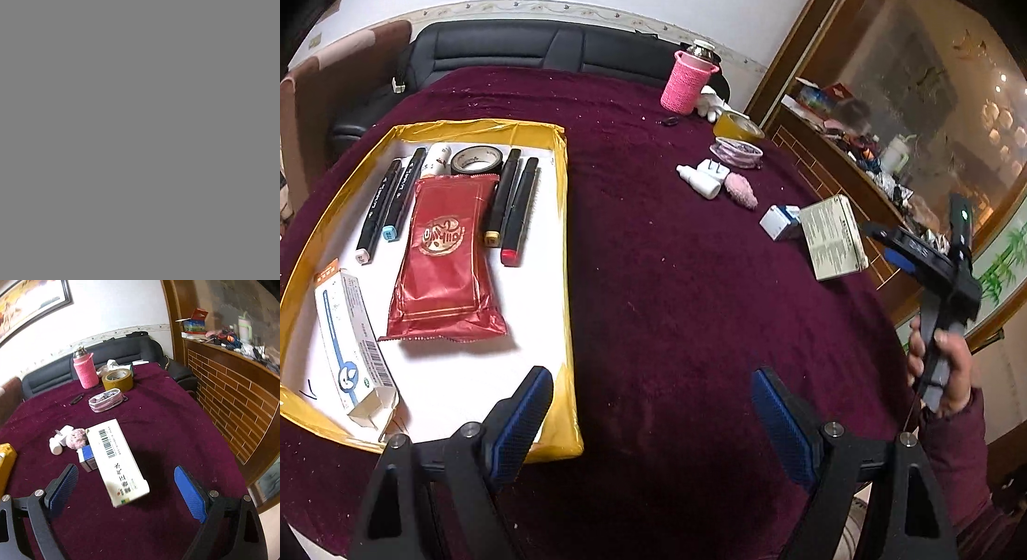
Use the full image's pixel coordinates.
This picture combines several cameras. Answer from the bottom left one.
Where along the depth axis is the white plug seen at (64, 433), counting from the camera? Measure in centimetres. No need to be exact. 29 cm
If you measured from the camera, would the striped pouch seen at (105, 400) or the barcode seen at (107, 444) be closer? the barcode
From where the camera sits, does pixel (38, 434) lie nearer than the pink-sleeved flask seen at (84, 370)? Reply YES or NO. YES
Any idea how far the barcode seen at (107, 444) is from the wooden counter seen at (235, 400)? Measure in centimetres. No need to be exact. 84 cm
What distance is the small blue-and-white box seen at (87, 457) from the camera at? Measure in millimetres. 210 mm
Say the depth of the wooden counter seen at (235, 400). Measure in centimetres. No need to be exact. 67 cm
